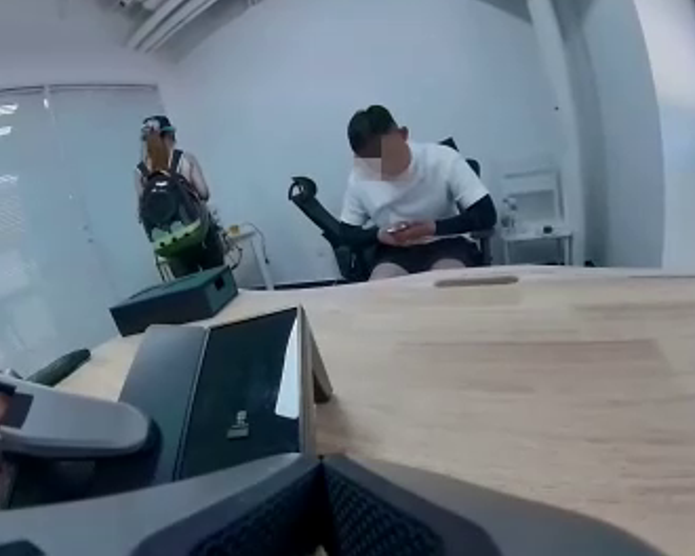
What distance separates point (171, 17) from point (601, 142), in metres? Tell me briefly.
Straight-line distance, point (171, 17) to point (601, 142): 3.219 m.
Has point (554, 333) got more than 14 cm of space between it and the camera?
Yes.
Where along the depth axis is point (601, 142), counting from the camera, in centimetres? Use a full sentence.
In this image, the depth of point (601, 142) is roughly 143.6 cm.
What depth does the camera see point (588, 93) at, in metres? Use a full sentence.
The camera is separated from point (588, 93) by 1.372 m.
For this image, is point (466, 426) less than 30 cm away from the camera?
Yes.
